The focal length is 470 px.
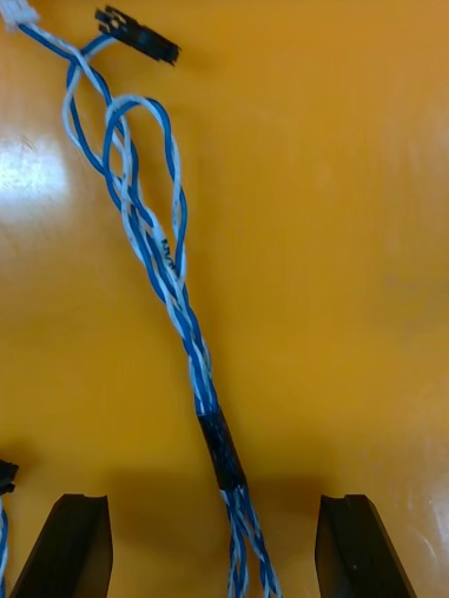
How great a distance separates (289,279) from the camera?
97mm

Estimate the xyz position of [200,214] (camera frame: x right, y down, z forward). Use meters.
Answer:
(-0.005, -0.017, 0.094)

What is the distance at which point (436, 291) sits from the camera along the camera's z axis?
97 millimetres

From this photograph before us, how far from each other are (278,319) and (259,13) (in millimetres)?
60

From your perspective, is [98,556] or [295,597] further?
[295,597]

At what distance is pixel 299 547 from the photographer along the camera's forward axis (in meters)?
0.11

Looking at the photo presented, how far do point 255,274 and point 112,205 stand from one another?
0.107 ft

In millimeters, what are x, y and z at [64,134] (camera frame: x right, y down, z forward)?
(-32, -33, 91)

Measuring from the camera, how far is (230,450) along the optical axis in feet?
0.34

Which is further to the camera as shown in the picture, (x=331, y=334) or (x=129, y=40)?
(x=331, y=334)

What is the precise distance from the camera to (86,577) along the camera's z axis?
0.277ft

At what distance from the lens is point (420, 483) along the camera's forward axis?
0.357ft

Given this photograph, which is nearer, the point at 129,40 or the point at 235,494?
the point at 129,40

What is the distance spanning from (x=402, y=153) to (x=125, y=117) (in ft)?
0.18

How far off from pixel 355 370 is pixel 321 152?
4.7 cm

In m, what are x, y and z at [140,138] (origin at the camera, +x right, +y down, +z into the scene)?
(-0.017, -0.032, 0.090)

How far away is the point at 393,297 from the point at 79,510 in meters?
0.08

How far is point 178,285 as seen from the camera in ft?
0.30

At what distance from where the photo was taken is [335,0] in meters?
0.08

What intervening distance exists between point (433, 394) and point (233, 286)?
5.0cm

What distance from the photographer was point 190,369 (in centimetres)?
9.9
